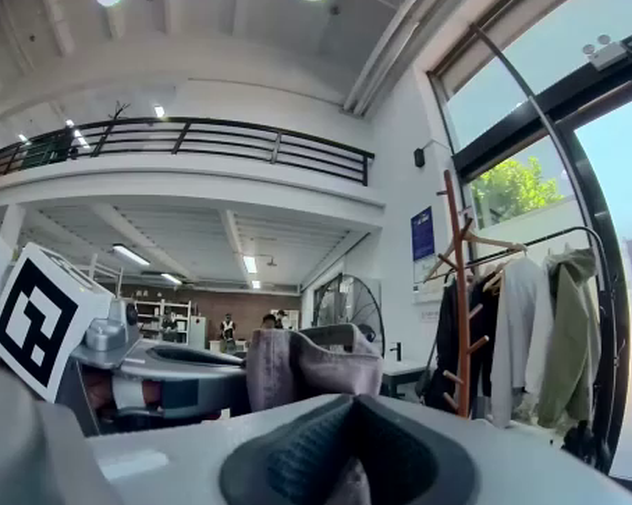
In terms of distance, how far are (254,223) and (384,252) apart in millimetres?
1935

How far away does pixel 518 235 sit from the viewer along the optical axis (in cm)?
111.5

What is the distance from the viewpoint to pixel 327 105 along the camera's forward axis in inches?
128.11

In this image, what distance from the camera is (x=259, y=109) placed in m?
2.845

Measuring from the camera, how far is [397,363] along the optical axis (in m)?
1.506

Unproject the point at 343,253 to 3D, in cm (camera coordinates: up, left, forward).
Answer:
(-1.9, -47.0, 368.2)

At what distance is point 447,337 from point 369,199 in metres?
1.908

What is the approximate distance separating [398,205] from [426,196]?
1.501 ft

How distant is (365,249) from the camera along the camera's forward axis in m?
2.888

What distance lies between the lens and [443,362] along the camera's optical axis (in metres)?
0.902

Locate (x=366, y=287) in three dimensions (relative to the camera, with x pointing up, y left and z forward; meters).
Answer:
(-0.392, -0.575, 2.320)

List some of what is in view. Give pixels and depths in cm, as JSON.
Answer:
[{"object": "coat rack", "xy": [462, 331], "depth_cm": 52.6}]

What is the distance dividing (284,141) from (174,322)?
5.261 meters

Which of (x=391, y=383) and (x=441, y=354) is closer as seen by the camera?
(x=441, y=354)

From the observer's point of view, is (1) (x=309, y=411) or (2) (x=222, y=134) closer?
(1) (x=309, y=411)

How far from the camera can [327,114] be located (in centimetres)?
316.6

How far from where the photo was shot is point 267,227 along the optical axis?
3.291 m

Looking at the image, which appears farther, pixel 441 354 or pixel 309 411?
pixel 441 354
